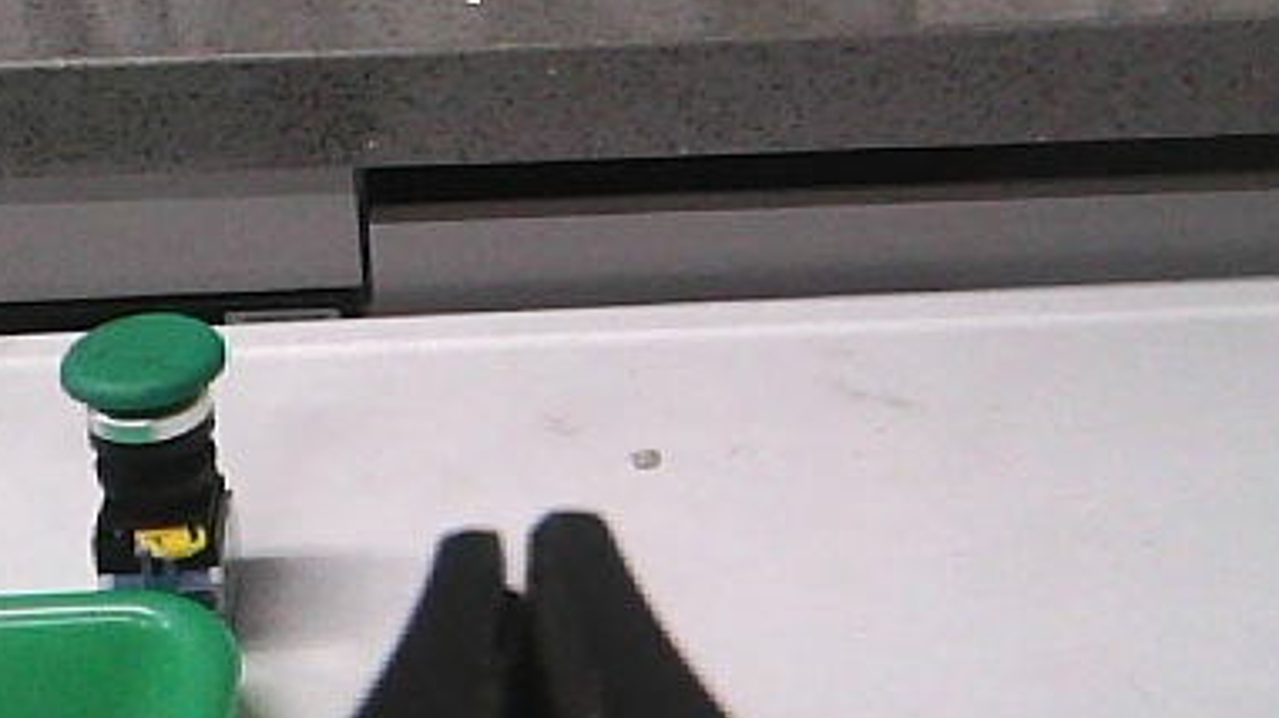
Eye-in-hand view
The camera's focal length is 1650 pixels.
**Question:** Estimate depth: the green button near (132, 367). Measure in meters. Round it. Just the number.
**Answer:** 0.38

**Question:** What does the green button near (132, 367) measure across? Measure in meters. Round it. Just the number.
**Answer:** 0.04

